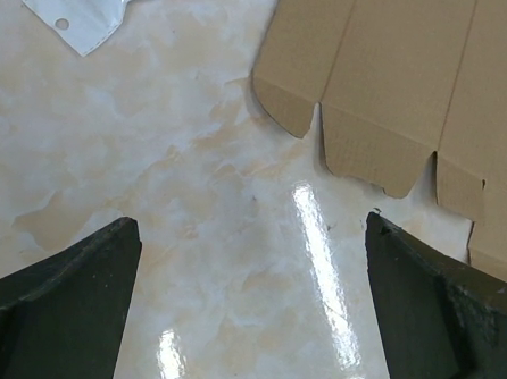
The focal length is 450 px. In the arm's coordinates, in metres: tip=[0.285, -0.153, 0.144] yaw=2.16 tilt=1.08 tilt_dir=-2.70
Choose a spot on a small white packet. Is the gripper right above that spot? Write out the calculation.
Small white packet: at (83, 0)
Where the gripper would land: (199, 240)
Offset right in the picture ≈ -0.076 m
Offset up in the picture ≈ 0.144 m
Picture right, in the arm's axes = (cos(yaw), sin(yaw)) = (cos(2.16), sin(2.16)) = (-0.556, 0.831)
Picture up, in the arm's axes = (-sin(yaw), cos(yaw)) = (-0.831, -0.556)
Move = offset right × picture right + offset up × picture up = -0.076 × (-0.556, 0.831) + 0.144 × (-0.831, -0.556) = (-0.077, -0.143) m
Target = tip + move = (0.285, -0.153) + (-0.077, -0.143) = (0.208, -0.296) m
Length of the move = √((-0.077)² + (-0.143)²) = 0.162 m
Lined up (within 0.02 m)? 0.162 ≥ 0.02, so no
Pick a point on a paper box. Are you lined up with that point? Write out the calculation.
Paper box: at (454, 50)
Where the gripper would land: (199, 240)
Offset right in the picture ≈ 0.190 m
Offset up in the picture ≈ 0.144 m
Picture right, in the arm's axes = (cos(yaw), sin(yaw)) = (cos(2.16), sin(2.16)) = (-0.556, 0.831)
Picture up, in the arm's axes = (-sin(yaw), cos(yaw)) = (-0.831, -0.556)
Move = offset right × picture right + offset up × picture up = 0.190 × (-0.556, 0.831) + 0.144 × (-0.831, -0.556) = (-0.225, 0.078) m
Target = tip + move = (0.285, -0.153) + (-0.225, 0.078) = (0.060, -0.075) m
Length of the move = √((-0.225)² + 0.078²) = 0.238 m
Lined up (within 0.02 m)? 0.238 ≥ 0.02, so no
